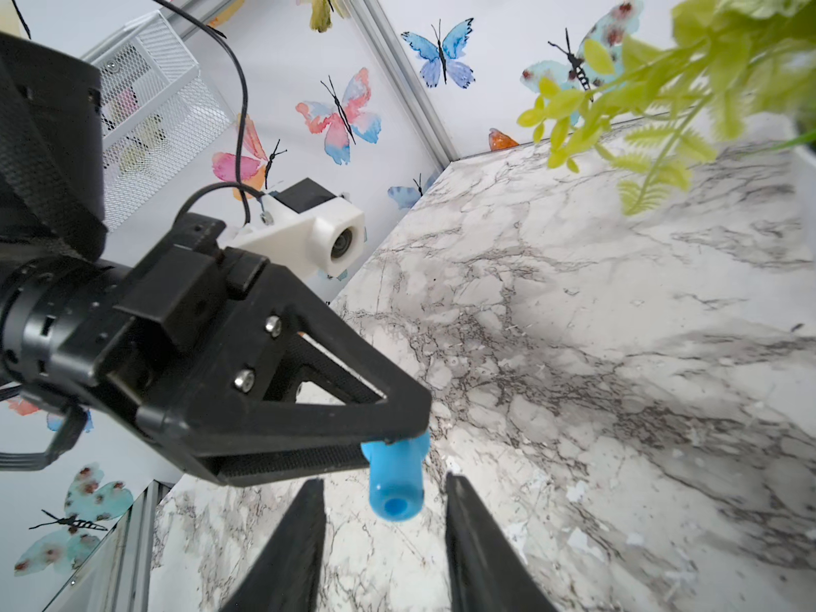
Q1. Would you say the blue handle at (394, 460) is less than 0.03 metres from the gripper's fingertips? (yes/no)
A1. Yes.

